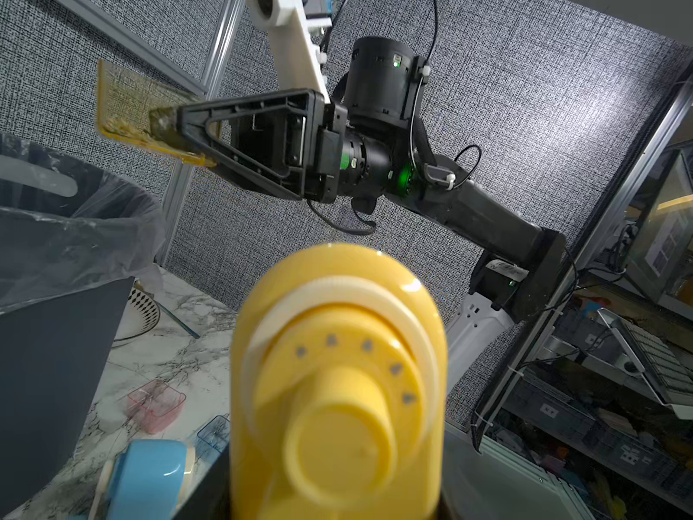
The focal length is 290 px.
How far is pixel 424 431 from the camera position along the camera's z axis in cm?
6.1

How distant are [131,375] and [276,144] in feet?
1.428

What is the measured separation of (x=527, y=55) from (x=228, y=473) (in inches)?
33.46

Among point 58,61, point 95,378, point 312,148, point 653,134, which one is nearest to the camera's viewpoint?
point 312,148

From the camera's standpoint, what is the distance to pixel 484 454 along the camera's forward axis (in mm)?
679

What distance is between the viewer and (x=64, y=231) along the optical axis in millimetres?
177

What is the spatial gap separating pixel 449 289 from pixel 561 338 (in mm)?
253

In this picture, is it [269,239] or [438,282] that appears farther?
[269,239]

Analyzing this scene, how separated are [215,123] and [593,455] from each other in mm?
2166

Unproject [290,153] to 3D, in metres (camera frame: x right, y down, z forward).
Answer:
(-0.040, -0.071, 0.206)

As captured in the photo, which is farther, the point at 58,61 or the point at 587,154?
the point at 587,154

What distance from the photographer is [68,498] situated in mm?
268

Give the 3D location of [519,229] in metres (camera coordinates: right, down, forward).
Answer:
(0.239, -0.040, 0.423)

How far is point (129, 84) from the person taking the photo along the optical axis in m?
0.150

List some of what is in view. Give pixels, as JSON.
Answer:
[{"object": "clear yellow pencil sharpener tray", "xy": [129, 107]}]

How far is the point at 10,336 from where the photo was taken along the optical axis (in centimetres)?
17.7

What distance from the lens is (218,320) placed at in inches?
26.35

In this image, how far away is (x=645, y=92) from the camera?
631 millimetres
